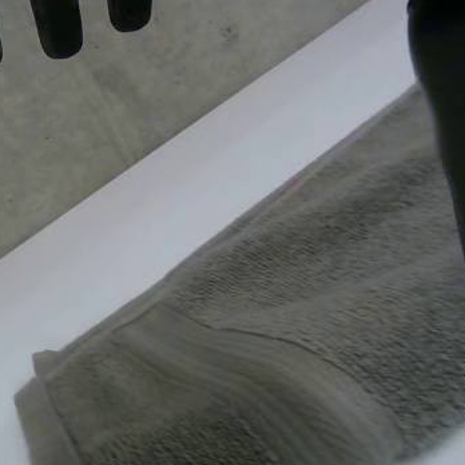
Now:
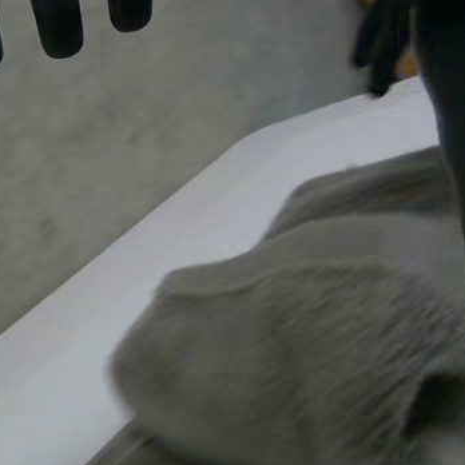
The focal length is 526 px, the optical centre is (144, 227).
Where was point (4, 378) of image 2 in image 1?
[190, 164]
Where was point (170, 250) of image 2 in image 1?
[351, 62]
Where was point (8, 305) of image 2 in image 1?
[178, 113]
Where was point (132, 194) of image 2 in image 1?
[300, 16]
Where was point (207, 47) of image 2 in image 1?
out of view
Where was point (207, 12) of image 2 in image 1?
out of view
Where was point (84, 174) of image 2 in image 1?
out of view
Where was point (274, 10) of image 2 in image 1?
out of view
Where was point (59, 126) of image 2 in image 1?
out of view
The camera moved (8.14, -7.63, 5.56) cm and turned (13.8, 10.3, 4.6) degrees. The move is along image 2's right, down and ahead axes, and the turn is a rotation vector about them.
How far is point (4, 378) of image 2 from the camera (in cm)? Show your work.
Same point in image 1: (190, 164)
Lens distortion: small
Without the rotation = (190, 164) rotated by (-13.8, -10.3, -4.6) degrees = (95, 292)
Parallax in x = 95 - 4 = 91 px
Pixels from centre = 95 - 144 = -49 px
Depth = (focal length · move right - pixels from centre · move ahead) / parallax = (526 · 8.14 - (-49) · 5.56) / 91 = (4281.64 - (-272.44)) / 91 = 4554.08 / 91 = 50.0 cm
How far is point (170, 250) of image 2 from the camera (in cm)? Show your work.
Same point in image 1: (351, 62)
Lens distortion: small
Without the rotation = (351, 62) rotated by (-13.8, -10.3, -4.6) degrees = (233, 188)
Parallax in x = 233 - 170 = 63 px
Pixels from centre = 233 - 144 = 89 px
Depth = (focal length · move right - pixels from centre · move ahead) / parallax = (526 · 8.14 - 89 · 5.56) / 63 = (4281.64 - 494.84) / 63 = 3786.8 / 63 = 60.1 cm
